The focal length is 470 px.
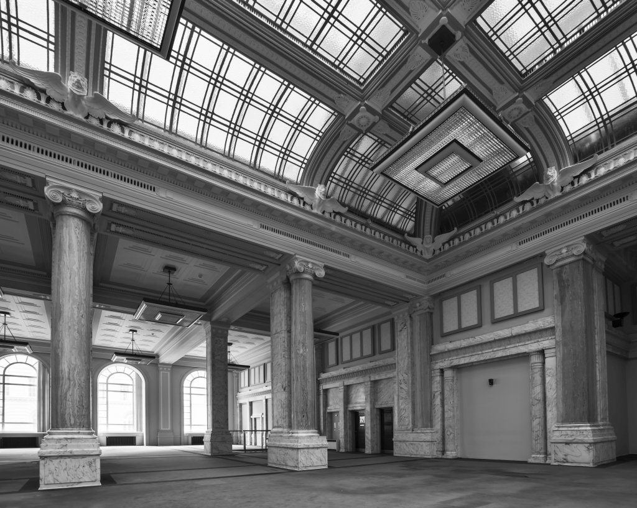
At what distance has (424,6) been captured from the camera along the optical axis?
9.70 meters

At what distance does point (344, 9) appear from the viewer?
33.2 feet

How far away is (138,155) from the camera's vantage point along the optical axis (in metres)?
10.5

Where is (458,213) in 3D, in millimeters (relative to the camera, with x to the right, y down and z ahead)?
(4897, -1412, 16453)

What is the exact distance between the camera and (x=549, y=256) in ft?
41.9

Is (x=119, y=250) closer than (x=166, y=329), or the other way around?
(x=119, y=250)

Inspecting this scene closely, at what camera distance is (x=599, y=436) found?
11148 mm

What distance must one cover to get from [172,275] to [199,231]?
548cm

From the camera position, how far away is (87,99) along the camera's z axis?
9.91 metres

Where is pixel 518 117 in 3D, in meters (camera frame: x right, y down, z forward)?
(5.29, -3.60, 12.47)

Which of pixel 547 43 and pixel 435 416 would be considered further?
pixel 435 416

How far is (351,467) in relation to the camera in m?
12.6

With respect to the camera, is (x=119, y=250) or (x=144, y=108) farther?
(x=119, y=250)

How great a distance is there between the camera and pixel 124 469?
12695 mm

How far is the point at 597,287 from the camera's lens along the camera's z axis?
12.5 m

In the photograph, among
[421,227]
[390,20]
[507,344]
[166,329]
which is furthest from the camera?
[166,329]

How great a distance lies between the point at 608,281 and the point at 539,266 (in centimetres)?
239

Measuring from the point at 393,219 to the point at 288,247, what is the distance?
504cm

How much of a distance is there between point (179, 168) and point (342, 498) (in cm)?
784

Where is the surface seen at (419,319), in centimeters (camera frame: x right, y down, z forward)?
(361, 233, 1683)

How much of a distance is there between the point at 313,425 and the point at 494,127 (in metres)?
8.50

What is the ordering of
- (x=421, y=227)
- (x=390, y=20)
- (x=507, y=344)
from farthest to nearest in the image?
1. (x=421, y=227)
2. (x=507, y=344)
3. (x=390, y=20)

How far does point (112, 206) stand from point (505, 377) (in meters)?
11.8
